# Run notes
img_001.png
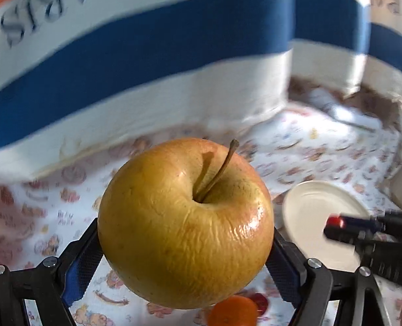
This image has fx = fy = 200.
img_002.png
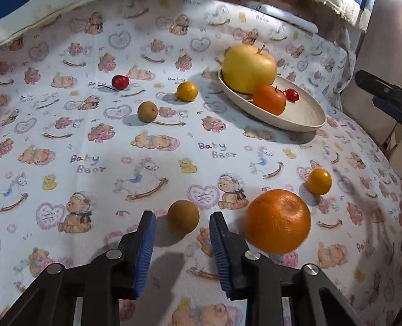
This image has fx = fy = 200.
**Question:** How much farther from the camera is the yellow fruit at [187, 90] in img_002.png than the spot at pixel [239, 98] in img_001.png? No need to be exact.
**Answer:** 130 mm

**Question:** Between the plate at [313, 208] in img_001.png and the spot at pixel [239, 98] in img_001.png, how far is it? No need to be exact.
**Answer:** 264 mm

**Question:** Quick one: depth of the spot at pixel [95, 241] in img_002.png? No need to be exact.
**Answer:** 122 mm

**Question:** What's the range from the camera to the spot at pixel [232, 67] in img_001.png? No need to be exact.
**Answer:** 117 mm

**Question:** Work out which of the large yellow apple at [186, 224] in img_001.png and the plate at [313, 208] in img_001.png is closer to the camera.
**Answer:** the large yellow apple

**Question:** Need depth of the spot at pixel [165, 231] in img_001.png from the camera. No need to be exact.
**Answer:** 64 mm

